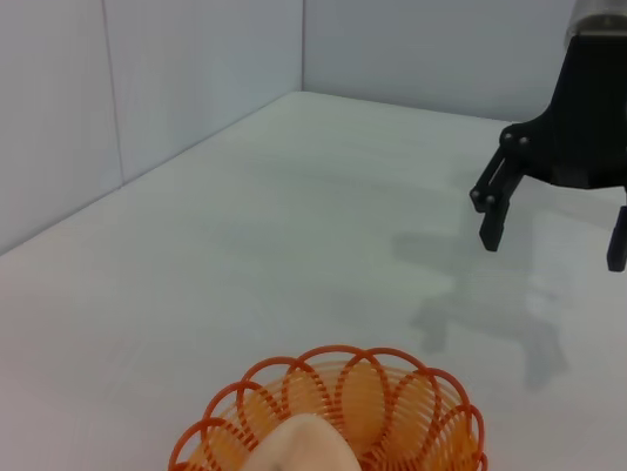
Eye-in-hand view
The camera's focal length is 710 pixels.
Question: Is the basket at (417, 432) more distant from the camera than 26 centimeters?
Answer: Yes

Question: Tell me the distance from the camera to the surface at (227, 201).
Answer: About 65.6 centimeters

Question: Give me the range from the camera to the surface at (163, 426).
Answer: About 39.7 centimeters

Question: What's the length of the vector from the basket at (417, 432) to the surface at (227, 201)?
Answer: About 34.5 centimeters

Question: From the viewpoint of this shot, is the surface at (423, 255) under 80 centimeters away?
Answer: Yes

Question: Is the surface at (412, 228) nearer to the point the photo was taken from than the surface at (539, 390)?
Answer: No

Question: What depth would a depth sensor at the camera report for the surface at (134, 33)?
Answer: About 63.2 centimeters

Question: distance the surface at (134, 33) and the surface at (539, 390)
Answer: About 44.5 centimeters

